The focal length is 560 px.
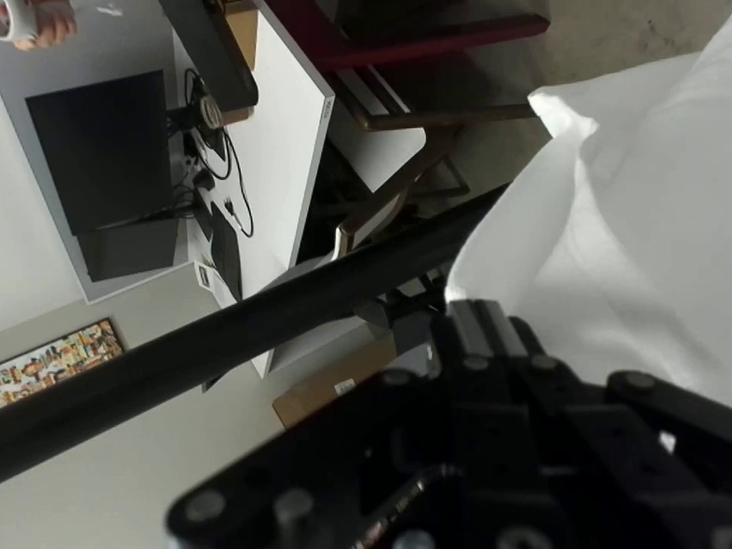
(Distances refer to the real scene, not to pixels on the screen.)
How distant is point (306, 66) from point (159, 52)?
0.521 m

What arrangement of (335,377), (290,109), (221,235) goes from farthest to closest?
(335,377), (221,235), (290,109)

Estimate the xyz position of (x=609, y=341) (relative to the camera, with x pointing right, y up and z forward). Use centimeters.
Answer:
(7.8, -2.2, 17.8)

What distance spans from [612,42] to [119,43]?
1.254 m

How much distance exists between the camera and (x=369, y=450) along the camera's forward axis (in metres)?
0.106

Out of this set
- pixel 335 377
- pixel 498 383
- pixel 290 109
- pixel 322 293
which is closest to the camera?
pixel 498 383

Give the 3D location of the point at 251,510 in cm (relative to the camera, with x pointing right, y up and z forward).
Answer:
(-1.7, -3.6, 8.5)

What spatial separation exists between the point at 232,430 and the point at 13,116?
137.3 centimetres

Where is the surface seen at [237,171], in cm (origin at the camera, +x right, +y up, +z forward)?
(-37.2, 29.7, 162.3)

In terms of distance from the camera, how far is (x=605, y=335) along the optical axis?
0.588 feet

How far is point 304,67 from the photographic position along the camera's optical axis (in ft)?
3.675

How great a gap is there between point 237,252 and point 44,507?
1.136 metres

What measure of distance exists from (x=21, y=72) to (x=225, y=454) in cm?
149.6

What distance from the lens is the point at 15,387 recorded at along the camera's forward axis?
2.105 metres

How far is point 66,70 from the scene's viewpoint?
4.253 ft

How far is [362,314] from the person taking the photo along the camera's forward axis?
5.656 feet

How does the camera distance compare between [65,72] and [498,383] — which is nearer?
[498,383]

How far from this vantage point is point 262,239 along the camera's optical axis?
5.502 ft

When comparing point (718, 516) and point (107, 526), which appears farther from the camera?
point (107, 526)

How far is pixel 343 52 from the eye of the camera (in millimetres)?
1179

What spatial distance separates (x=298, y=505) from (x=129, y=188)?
1.729 m

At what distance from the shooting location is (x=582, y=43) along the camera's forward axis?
5.093 feet
